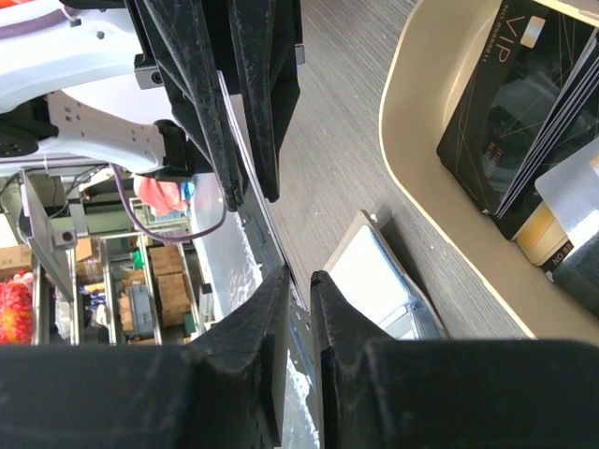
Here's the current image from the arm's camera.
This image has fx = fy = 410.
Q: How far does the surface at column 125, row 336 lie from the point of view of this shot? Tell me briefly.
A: 373.3 cm, roughly.
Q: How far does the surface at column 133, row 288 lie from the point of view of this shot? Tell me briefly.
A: 392.2 cm, roughly.
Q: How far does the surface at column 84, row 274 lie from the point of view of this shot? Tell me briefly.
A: 428.2 cm, roughly.
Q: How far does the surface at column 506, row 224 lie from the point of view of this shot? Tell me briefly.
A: 18.9 cm, roughly.
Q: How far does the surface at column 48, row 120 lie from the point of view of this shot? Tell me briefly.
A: 41.3 cm, roughly.
